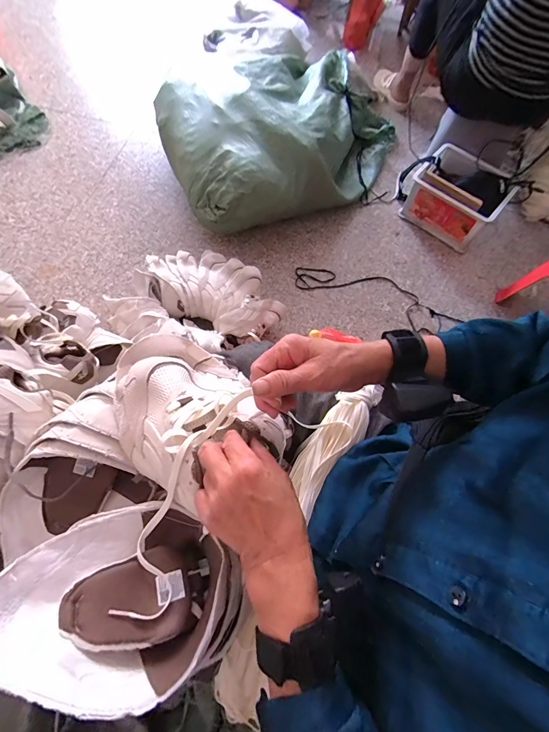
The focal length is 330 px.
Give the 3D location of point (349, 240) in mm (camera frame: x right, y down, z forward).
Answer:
(263, -443, 1157)

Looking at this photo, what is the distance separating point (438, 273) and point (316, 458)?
36.95 inches

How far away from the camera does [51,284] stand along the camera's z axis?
1.028 m

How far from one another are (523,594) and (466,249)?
1.230 m

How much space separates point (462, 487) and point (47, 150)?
1.684m

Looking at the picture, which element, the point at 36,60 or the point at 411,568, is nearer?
the point at 411,568

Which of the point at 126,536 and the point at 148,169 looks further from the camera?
the point at 148,169

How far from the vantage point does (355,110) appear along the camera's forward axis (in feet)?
4.246

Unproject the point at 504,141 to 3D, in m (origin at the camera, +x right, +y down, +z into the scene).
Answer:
(0.851, -0.829, 1.211)

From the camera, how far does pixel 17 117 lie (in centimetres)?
126.5

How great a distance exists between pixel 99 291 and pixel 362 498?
0.995 meters

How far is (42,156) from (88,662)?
62.59 inches

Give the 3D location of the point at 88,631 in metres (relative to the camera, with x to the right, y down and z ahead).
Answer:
(-0.161, 0.230, 0.284)

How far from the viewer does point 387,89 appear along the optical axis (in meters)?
1.440

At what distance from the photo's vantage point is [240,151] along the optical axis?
932mm

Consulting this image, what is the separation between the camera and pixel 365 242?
116.2cm

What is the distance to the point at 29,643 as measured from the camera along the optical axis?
0.843ft

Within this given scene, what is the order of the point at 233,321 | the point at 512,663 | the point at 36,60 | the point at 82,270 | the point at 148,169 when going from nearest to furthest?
the point at 512,663 → the point at 233,321 → the point at 82,270 → the point at 148,169 → the point at 36,60

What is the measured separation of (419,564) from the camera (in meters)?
0.247

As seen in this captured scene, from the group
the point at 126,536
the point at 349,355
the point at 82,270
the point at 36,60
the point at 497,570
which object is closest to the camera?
the point at 497,570

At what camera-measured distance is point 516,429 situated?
26.2cm

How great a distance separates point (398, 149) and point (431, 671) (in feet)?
5.240
